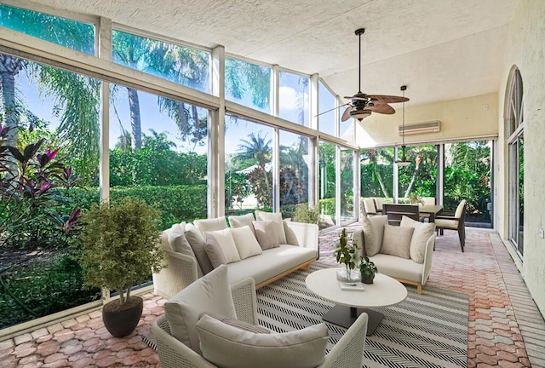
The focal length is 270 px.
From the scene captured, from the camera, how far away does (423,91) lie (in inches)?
284

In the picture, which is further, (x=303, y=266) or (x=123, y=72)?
(x=303, y=266)

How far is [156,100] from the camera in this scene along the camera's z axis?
3641mm

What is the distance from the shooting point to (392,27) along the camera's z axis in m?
4.13

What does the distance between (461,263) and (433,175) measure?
4349 mm

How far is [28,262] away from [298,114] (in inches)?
205

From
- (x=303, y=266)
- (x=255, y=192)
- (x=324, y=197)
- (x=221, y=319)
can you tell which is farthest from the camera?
(x=324, y=197)

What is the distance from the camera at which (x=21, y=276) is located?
256 cm

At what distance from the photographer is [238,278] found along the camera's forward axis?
286 centimetres

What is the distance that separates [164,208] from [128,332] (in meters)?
1.64

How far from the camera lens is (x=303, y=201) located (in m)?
6.39

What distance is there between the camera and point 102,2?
2.82 meters

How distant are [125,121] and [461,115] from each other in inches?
321

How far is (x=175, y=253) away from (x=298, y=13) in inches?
131

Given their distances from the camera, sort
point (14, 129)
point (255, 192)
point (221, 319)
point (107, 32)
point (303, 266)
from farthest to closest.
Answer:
1. point (255, 192)
2. point (303, 266)
3. point (107, 32)
4. point (14, 129)
5. point (221, 319)

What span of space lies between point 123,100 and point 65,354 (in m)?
2.64

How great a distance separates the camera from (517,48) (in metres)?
3.91

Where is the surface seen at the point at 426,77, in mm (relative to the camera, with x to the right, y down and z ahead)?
(3687, -2543, 6578)

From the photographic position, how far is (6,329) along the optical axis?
2.45 metres

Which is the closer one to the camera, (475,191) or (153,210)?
(153,210)

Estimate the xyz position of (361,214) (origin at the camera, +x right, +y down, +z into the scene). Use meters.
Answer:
(3.00, 1.02, 9.24)

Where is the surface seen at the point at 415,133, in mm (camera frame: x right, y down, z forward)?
(4226, -1492, 8078)

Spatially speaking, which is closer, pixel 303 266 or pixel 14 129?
pixel 14 129
